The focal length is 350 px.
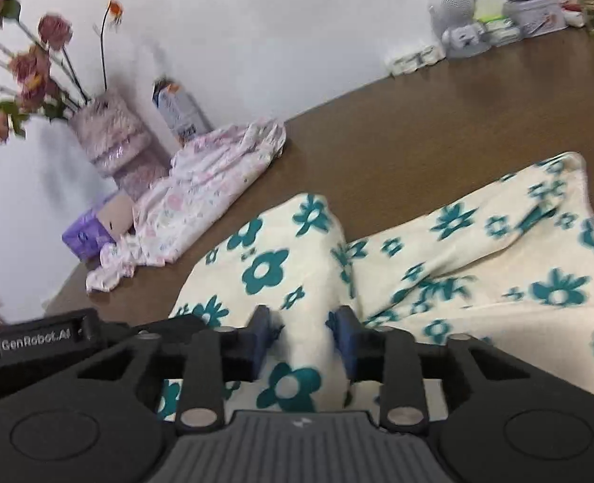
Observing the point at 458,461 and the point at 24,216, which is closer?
the point at 458,461

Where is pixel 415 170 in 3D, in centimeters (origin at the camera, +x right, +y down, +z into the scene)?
(10.2, -6.1, 28.9)

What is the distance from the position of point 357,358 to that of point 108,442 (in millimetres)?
66

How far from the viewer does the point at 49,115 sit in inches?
20.94

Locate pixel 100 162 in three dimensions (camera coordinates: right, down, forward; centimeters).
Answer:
(-38.3, -15.1, 59.7)

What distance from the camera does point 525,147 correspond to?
233mm

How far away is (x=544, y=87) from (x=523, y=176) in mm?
220

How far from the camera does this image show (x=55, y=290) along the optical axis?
1.07m

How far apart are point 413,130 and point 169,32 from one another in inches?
20.08

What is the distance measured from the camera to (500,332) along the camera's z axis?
0.411ft

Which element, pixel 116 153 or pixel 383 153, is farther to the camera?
pixel 116 153

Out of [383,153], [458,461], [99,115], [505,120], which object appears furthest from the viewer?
[99,115]

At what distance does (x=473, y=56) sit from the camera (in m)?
0.46

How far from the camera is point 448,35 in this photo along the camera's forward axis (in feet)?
1.59

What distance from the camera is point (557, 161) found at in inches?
6.54

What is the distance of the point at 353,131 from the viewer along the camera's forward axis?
0.43 metres

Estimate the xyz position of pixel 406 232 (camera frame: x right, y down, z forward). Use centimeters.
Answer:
(6.7, -0.5, 20.9)

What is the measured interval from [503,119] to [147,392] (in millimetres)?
347

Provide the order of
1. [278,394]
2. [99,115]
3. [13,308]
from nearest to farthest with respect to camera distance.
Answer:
[278,394]
[99,115]
[13,308]

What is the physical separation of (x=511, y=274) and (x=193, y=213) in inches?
14.03

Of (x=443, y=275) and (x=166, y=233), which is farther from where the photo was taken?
(x=166, y=233)

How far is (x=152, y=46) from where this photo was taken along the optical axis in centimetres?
57.6
